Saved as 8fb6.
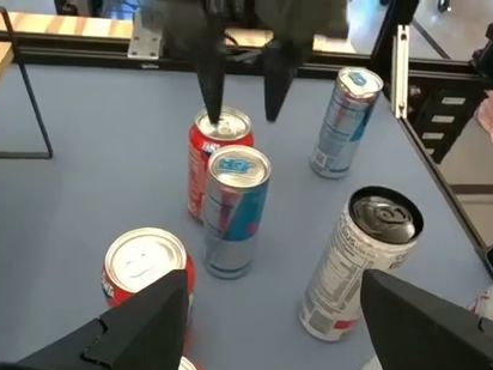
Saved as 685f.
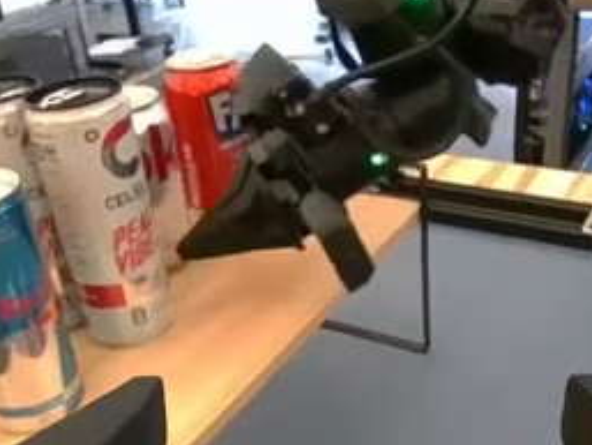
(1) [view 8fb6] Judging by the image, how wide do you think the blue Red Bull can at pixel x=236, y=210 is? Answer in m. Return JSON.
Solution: {"estimate_m": 0.052}
